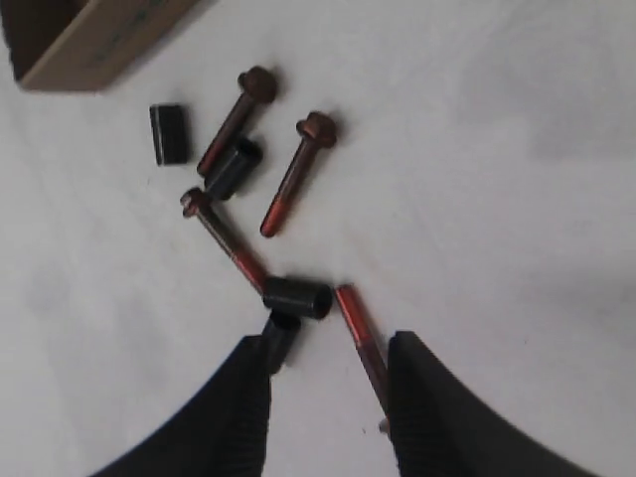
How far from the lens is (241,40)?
257mm

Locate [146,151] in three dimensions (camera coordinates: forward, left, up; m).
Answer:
(0.312, 0.113, 0.042)

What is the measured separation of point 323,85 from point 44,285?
316 mm

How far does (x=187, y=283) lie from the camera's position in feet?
1.022

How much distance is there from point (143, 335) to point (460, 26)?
284 mm

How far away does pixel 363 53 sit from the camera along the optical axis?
221 millimetres

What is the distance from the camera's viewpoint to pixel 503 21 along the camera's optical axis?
18.7 cm

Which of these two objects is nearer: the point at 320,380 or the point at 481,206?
the point at 481,206

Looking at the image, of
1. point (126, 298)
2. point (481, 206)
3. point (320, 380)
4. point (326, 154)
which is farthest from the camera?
point (126, 298)

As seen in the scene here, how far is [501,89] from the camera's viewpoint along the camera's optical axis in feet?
0.626

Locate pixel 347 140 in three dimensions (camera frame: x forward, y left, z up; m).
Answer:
(0.231, -0.011, 0.036)

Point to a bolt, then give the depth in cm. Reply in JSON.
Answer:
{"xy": [364, 347], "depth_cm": 23.4}

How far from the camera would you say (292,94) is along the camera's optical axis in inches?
9.63

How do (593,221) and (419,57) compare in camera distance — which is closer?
(593,221)

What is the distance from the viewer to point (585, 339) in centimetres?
18.7

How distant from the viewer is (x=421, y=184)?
0.703ft

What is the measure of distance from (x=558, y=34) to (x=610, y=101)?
1.20 inches

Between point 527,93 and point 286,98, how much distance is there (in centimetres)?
11.4

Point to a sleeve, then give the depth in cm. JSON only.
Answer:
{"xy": [297, 297], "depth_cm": 24.2}
